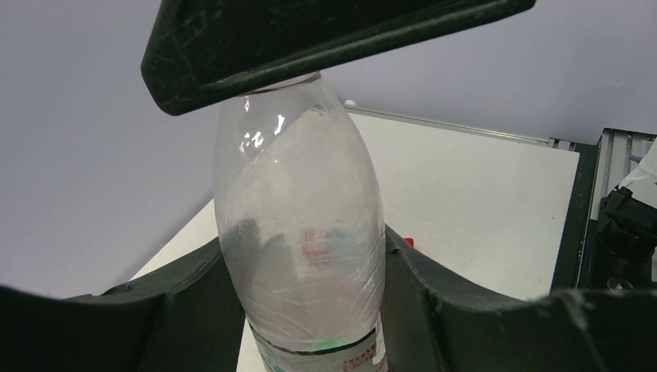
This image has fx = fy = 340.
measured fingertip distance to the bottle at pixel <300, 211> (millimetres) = 60
